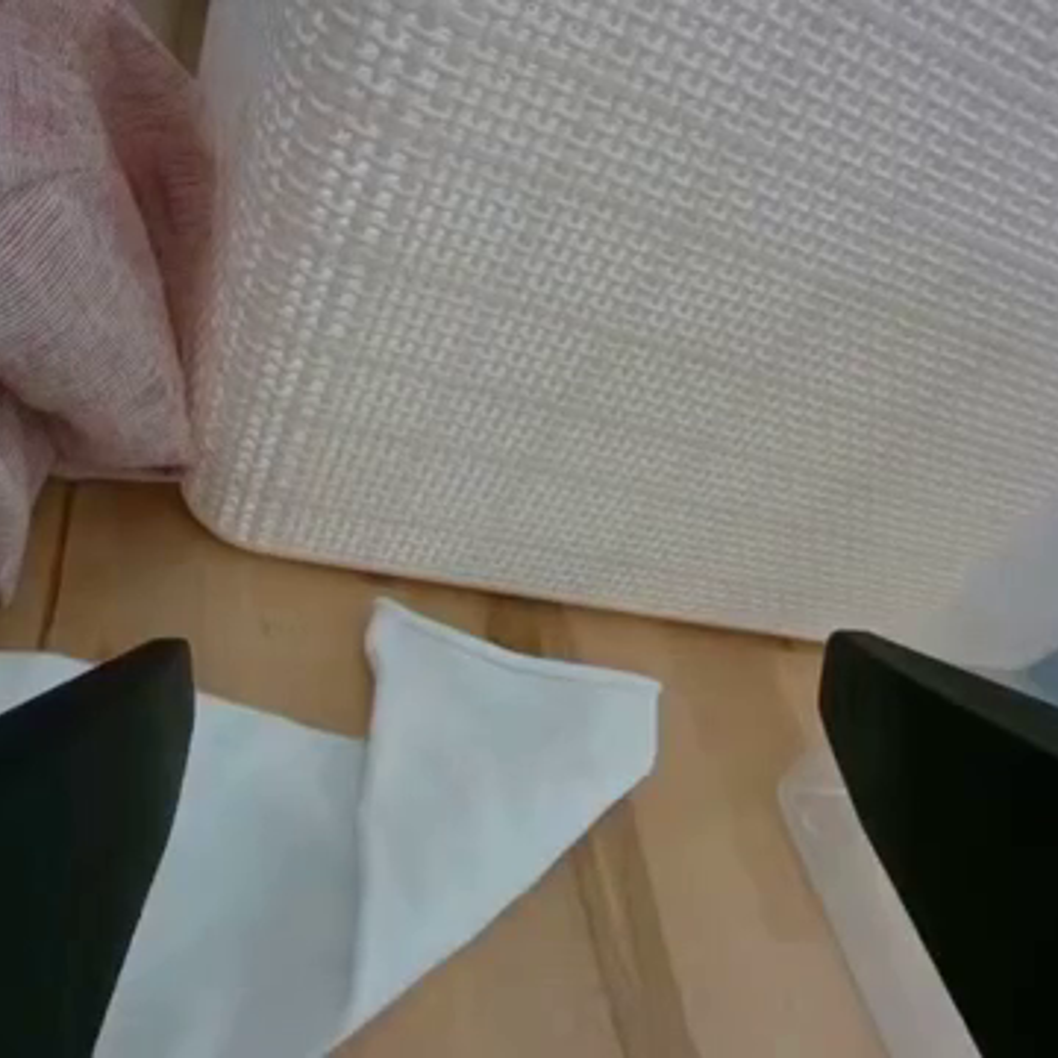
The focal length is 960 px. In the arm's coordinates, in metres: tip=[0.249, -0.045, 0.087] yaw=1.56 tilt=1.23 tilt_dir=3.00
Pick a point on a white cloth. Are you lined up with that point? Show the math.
White cloth: pixel (386, 780)
Spot straight below the gripper: (312, 997)
Gap right in the image ~ 0.011 m
Gap up in the image ~ 0.044 m
Image right, in the arm's axes = (cos(yaw), sin(yaw)) = (cos(1.56), sin(1.56)) = (0.011, 1.000)
Image up, in the arm's axes = (-sin(yaw), cos(yaw)) = (-1.000, 0.011)
Move = gap right * image right + gap up * image up = 0.011 * (0.011, 1.000) + 0.044 * (-1.000, 0.011) = (-0.044, 0.011) m
Target = tip + move = (0.249, -0.045) + (-0.044, 0.011) = (0.205, -0.034) m
Length of the move = sqrt((-0.044)**2 + 0.011**2) = 0.045 m
Lined up (within 0.02 m)? 0.045 >= 0.02, so no
